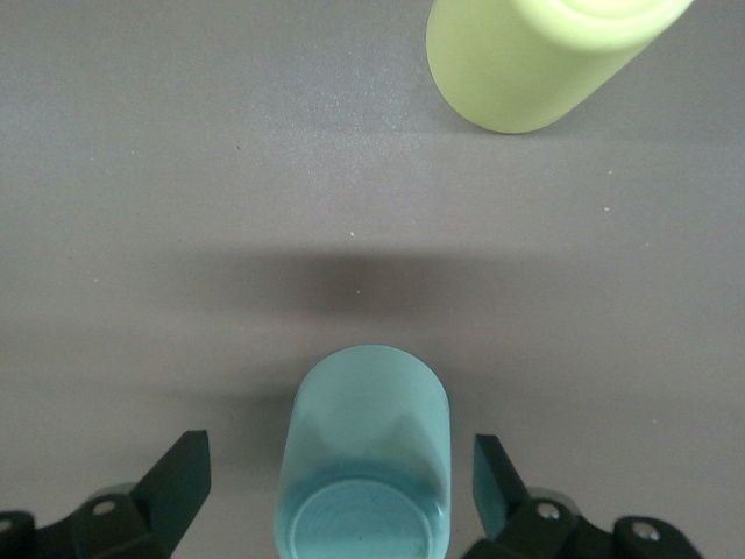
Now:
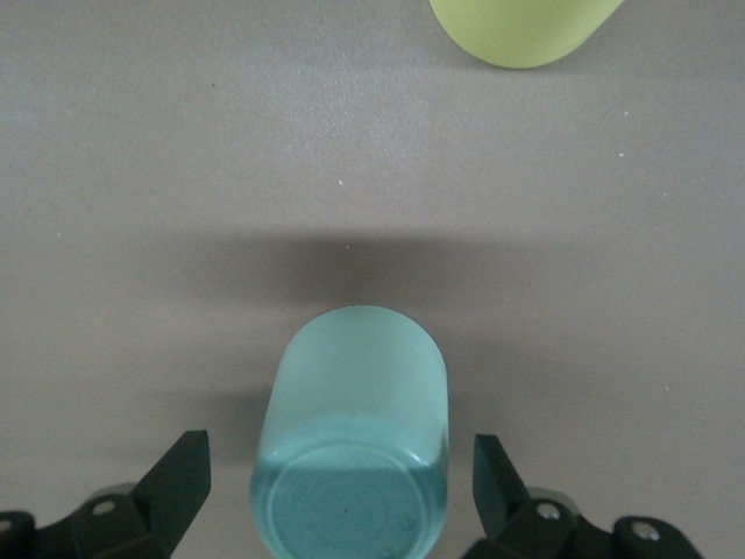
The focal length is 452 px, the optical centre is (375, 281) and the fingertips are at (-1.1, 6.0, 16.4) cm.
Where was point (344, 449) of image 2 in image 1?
[358, 486]
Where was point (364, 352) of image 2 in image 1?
[374, 392]
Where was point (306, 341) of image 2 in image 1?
[320, 380]
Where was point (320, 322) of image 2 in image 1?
[332, 361]
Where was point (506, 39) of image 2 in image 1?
[501, 111]
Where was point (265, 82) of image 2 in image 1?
[285, 145]
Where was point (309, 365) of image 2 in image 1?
[323, 404]
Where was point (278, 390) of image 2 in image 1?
[295, 427]
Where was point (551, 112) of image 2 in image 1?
[542, 171]
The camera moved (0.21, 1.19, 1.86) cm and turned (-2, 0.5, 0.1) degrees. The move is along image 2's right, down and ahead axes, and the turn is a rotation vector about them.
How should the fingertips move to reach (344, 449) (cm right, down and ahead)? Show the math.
Match in image 1: (358, 486)
Lens distortion: small
Without the rotation = (358, 486) rotated by (2, -0.5, -0.1) degrees = (355, 467)
Shift in y = 467 − 449 = 18 px
Pixels from centre = 467 − 281 = 186 px
Depth = (focal length × move down − pixels from centre × move ahead) / shift = (452 × 1.19 − 186 × 1.86) / 18 = (537.88 − 345.96) / 18 = 191.92 / 18 = 10.7 cm
Right of the camera = (x − centre x) × depth / focal length = (344 − 375) × 10.7 / 452 = -0.7 cm
Down from the camera = (y − centre y) × depth / focal length = (449 − 281) × 10.7 / 452 = 4.0 cm
Offset = (right, down, depth) − fingertips = (-0.7, 4.0, 10.7) − (-1.1, 6.0, 16.4) = (0.4, -2.0, -5.7) cm
Between the fingers? no
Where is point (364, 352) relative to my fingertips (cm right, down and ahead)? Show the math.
Match in image 1: (374, 392)
Lens distortion: small
Without the rotation = (374, 392) rotated by (2, -0.5, -0.1) degrees = (370, 375)
Shift in y = 375 − 352 = 23 px
Pixels from centre = 375 − 281 = 94 px
Depth = (focal length × move down − pixels from centre × move ahead) / shift = (452 × 1.19 − 94 × 1.86) / 23 = (537.88 − 174.84) / 23 = 363.04 / 23 = 15.8 cm
Right of the camera = (x − centre x) × depth / focal length = (364 − 375) × 15.8 / 452 = -0.4 cm
Down from the camera = (y − centre y) × depth / focal length = (352 − 281) × 15.8 / 452 = 2.5 cm
Offset = (right, down, depth) − fingertips = (-0.4, 2.5, 15.8) − (-1.1, 6.0, 16.4) = (0.7, -3.5, -0.6) cm
Between the fingers? no
